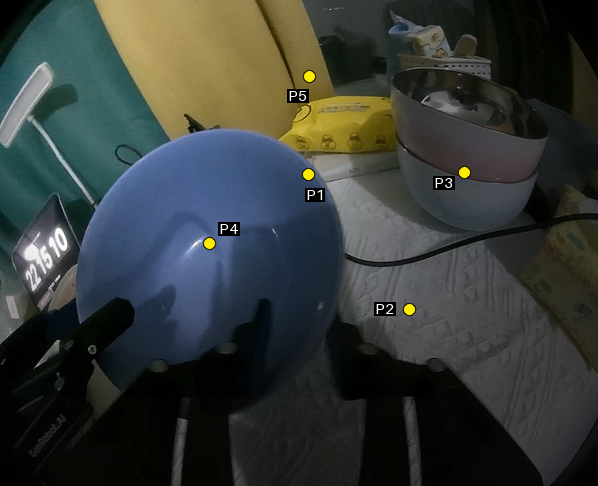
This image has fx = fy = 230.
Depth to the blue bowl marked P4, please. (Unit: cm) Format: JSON {"value_cm": 18}
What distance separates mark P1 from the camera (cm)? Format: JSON {"value_cm": 12}
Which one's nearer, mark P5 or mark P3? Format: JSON {"value": "mark P3"}
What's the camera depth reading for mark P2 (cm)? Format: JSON {"value_cm": 13}
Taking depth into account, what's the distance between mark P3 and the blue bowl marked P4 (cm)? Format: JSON {"value_cm": 19}
